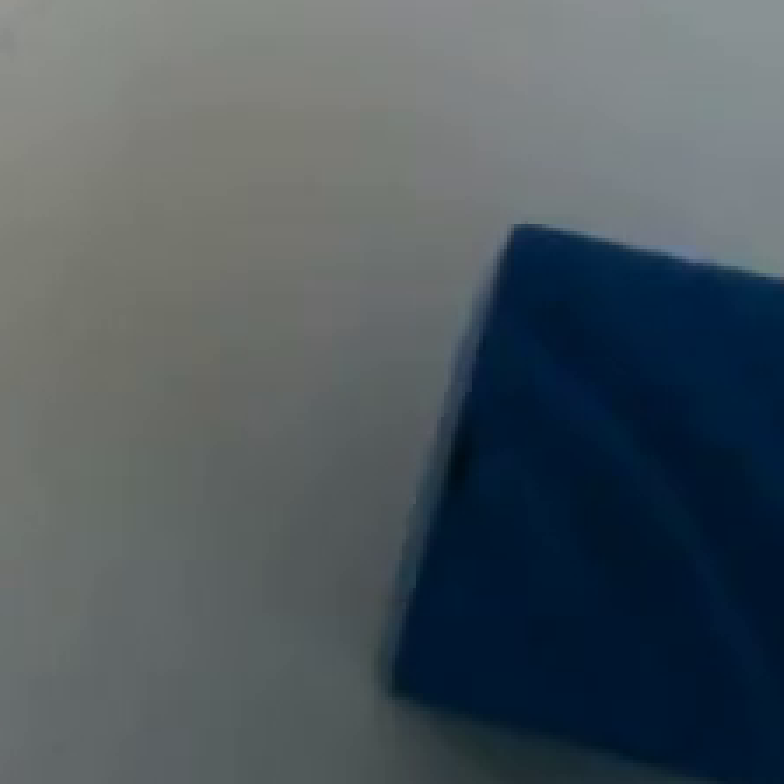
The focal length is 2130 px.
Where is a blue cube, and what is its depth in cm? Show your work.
Position in the image: (698, 477)
Edge pixels: (632, 756), (745, 275)
Apparent size = √((745 − 632)² + (756 − 275)²) = 494 px
Actual size ≈ 4.9 cm
Depth = focal length × actual size / apparent size = 2130 × 4.9 / 494 = 21.1 cm
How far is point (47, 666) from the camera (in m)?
0.269
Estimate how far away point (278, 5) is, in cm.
27.7
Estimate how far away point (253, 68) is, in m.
0.276
